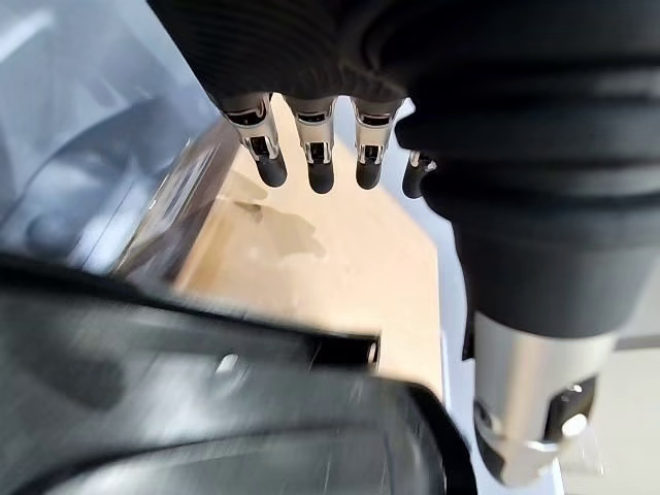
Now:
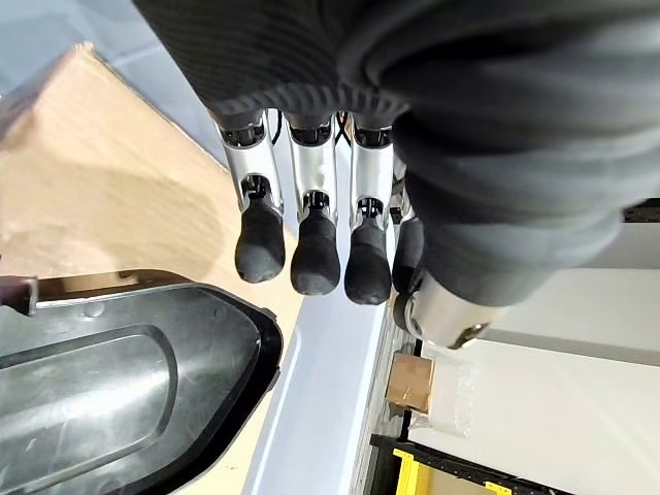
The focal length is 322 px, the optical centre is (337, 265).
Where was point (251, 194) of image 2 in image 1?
moved
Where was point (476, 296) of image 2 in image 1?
on the gripper
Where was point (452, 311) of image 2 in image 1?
on the gripper
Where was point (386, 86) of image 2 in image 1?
on the gripper
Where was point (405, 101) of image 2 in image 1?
on the gripper
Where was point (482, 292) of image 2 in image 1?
on the gripper
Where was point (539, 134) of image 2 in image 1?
on the gripper
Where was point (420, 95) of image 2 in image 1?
on the gripper
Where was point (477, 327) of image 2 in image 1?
on the gripper
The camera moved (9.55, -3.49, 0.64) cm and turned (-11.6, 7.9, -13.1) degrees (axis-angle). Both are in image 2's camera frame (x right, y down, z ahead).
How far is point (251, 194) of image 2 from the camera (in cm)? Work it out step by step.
Match in image 1: it moved, so can't triangulate
Depth ≈ 13.7 cm
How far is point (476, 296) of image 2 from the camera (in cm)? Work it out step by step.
Match in image 1: it moves with the camera, so can't triangulate
Depth ≈ 8.3 cm
